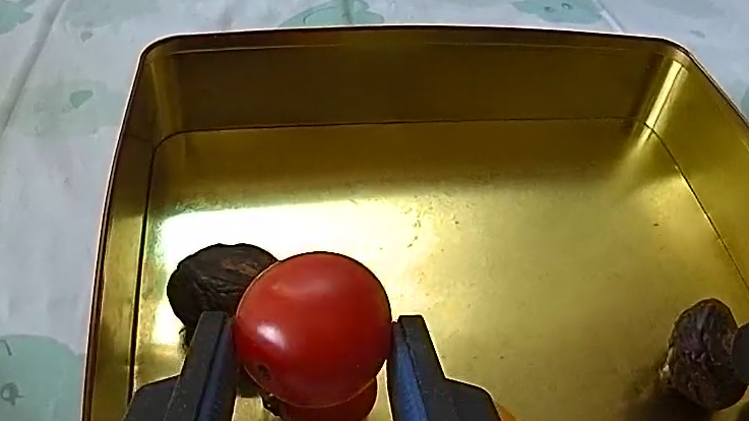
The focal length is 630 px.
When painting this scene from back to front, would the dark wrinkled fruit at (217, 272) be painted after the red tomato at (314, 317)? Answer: no
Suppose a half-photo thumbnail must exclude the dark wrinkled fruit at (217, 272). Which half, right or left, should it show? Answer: right
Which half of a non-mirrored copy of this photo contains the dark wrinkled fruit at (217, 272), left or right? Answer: left
